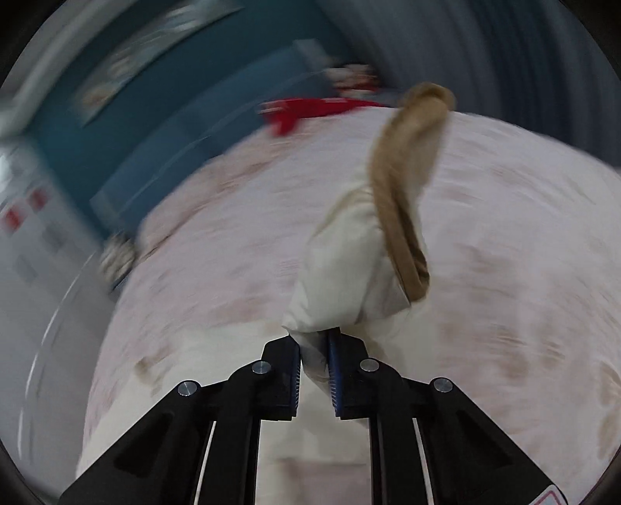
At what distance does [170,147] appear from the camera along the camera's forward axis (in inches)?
50.76

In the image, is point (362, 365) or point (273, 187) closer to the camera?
point (362, 365)

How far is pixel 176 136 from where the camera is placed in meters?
1.277

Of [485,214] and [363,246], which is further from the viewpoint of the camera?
[485,214]

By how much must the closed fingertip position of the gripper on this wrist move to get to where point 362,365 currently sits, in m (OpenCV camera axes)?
(0.016, -0.002, -0.055)

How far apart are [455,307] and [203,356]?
0.403m

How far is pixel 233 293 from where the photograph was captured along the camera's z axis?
46.9 centimetres

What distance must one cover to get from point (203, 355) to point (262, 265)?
212mm

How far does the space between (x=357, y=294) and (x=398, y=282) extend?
0.015m

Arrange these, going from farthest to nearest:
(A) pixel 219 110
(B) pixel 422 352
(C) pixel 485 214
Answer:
(A) pixel 219 110 → (C) pixel 485 214 → (B) pixel 422 352

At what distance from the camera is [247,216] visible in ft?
2.382

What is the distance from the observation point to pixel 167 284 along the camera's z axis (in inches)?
27.94

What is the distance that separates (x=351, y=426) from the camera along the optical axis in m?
0.198

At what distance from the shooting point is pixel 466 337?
0.659 ft

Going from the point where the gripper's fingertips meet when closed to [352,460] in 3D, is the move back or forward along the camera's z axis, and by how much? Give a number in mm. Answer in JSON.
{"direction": "forward", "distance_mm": 41}

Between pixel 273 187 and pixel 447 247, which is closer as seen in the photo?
pixel 447 247

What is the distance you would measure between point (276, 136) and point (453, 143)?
940 mm

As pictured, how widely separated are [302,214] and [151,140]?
1.477 metres

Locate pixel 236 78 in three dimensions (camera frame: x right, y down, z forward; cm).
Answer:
(-50.3, -121.8, 120.3)

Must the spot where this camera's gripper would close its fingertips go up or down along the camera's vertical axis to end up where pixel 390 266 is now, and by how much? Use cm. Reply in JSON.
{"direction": "up", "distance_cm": 3.5}

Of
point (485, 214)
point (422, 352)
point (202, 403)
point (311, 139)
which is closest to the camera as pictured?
point (202, 403)

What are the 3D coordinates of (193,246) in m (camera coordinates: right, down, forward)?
(-0.436, -0.054, 0.813)

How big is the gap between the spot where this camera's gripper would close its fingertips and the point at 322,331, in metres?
0.036

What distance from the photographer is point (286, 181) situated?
76.8cm

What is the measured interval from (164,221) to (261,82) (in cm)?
107.8

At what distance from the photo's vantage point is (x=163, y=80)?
1.082 metres

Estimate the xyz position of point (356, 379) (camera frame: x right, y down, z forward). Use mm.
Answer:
(14, 38, 70)
